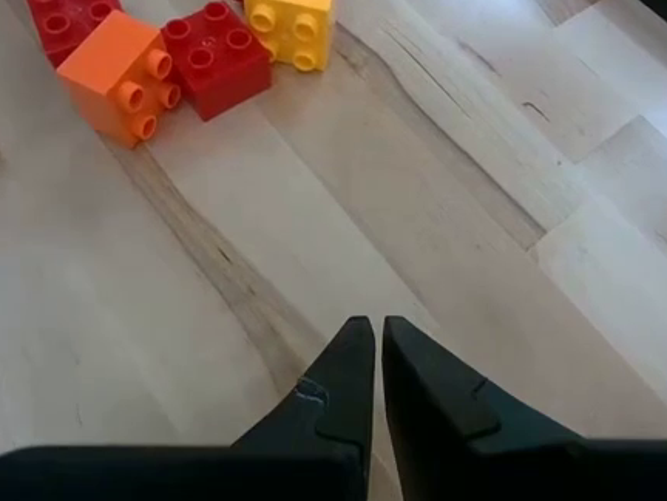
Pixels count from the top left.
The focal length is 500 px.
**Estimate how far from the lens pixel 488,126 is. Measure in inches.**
Somewhere near 8.0 inches.

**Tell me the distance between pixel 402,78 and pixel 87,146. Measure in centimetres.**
Just about 12.8 centimetres.

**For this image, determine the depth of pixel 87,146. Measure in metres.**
Roughly 0.190 metres from the viewpoint.

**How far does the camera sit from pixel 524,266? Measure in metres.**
Estimated at 0.182 metres.

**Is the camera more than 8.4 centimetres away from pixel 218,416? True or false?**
True.

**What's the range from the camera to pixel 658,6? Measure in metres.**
0.232 metres, roughly.

